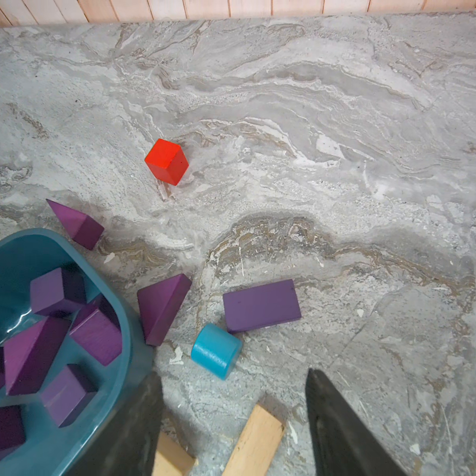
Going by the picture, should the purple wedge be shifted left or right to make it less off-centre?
right
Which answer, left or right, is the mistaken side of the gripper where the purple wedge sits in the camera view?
right
